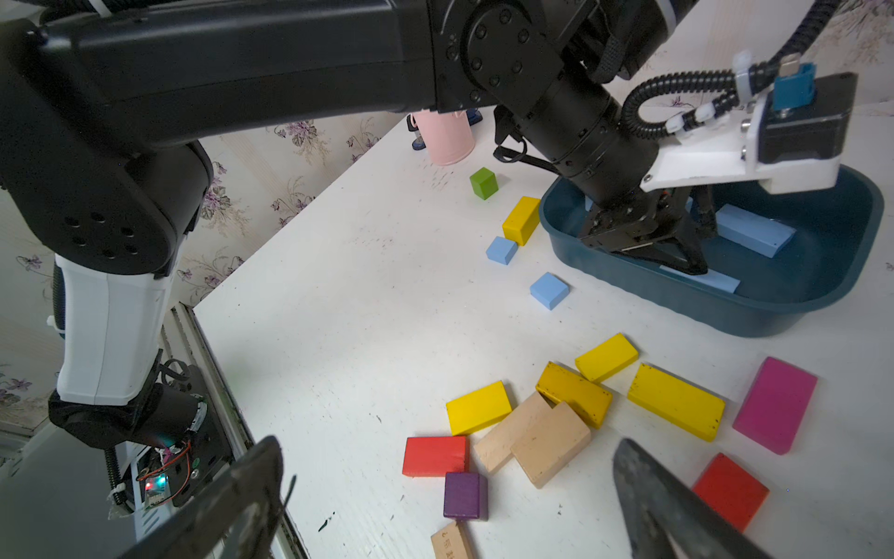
[request] Forward distance along the gripper's pointing direction, fingertips to the red block located at (734,494)?
[reply] Approx. 6.8 cm.
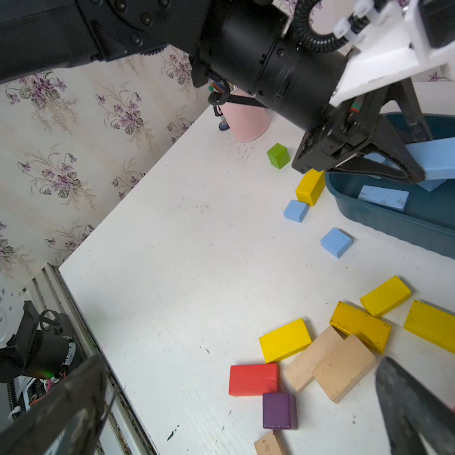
[request] Forward distance along the gripper's pointing direction, fingertips to the purple block located at (279,403)?
[reply] Approx. 9.8 cm.
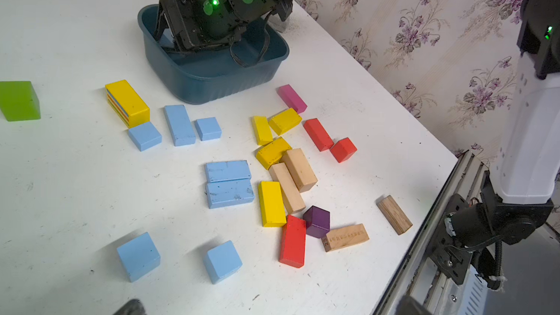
[request] Forward distance along the gripper's pointing direction, fingertips to the yellow block located at (129,106)?
[reply] Approx. 26.5 cm.
